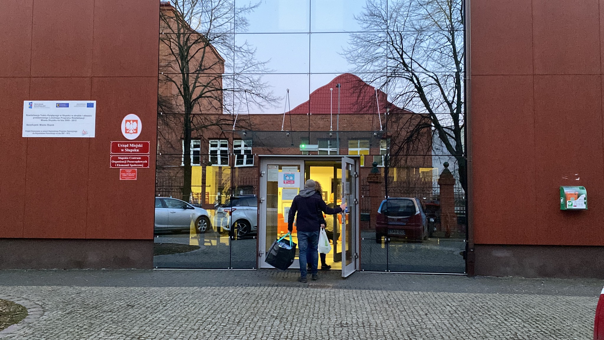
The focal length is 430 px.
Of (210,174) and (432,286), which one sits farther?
(210,174)

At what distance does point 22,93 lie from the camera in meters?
8.91

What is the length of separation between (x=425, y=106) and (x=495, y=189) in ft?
6.96

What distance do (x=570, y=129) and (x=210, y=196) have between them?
7.19 meters

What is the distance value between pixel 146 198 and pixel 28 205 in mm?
2448

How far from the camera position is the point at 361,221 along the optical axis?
858 cm

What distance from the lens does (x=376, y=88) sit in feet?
28.8

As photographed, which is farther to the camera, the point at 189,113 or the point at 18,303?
the point at 189,113

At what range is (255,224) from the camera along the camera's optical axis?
8680mm

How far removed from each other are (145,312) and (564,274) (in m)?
7.53

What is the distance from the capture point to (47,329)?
16.8ft

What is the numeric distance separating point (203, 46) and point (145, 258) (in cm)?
457

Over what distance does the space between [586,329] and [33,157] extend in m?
9.92

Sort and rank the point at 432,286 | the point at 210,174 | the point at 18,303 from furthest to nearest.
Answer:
the point at 210,174 > the point at 432,286 > the point at 18,303

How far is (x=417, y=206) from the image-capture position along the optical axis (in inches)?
337

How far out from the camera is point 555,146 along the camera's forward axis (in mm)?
8266

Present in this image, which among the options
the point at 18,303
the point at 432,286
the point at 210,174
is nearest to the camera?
the point at 18,303

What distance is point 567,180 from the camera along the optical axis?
8203mm

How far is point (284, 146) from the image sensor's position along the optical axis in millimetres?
8758

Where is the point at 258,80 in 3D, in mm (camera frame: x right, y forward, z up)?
(-908, 8891, 1860)

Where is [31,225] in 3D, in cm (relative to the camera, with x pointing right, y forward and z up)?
(-550, 873, -112)

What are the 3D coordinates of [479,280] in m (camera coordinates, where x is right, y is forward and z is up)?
(3.33, 8.02, -2.07)

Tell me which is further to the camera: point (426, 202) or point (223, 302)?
point (426, 202)
